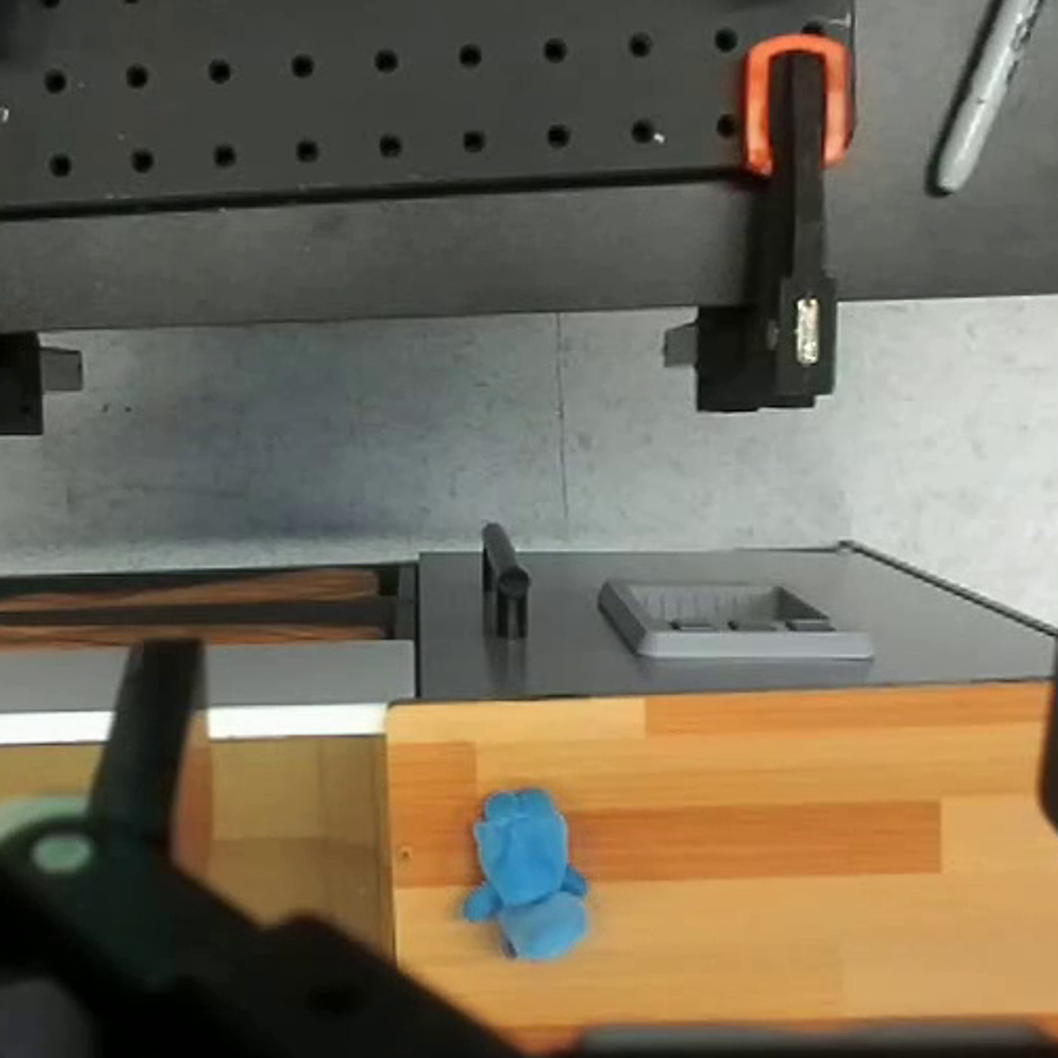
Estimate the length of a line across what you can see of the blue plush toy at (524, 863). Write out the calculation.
Actual size ≈ 6.2 cm
Edges: (524, 790), (524, 957)
Size in pixels = 957 − 790 = 167 px
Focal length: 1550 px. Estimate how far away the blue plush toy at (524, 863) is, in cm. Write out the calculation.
Depth = focal length × actual size ÷ size in pixels = 1550 × 6.2 ÷ 167 = 57.5 cm
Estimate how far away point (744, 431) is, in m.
1.191
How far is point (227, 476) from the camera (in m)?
1.228
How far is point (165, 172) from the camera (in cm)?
58.3
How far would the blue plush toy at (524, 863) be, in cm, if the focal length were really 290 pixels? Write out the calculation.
Depth = focal length × actual size ÷ size in pixels = 290 × 6.2 ÷ 167 = 10.8 cm
